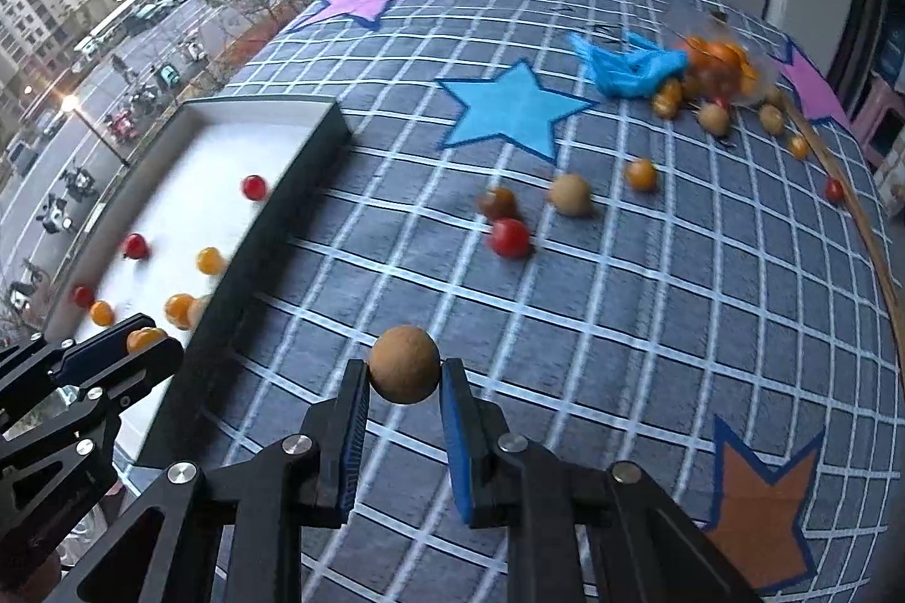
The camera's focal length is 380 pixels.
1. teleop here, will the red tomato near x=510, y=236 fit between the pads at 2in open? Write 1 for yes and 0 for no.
1
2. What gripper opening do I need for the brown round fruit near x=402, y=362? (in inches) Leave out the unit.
0.9
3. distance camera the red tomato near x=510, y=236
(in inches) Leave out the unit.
7.9
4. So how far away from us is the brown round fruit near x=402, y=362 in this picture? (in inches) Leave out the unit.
4.5
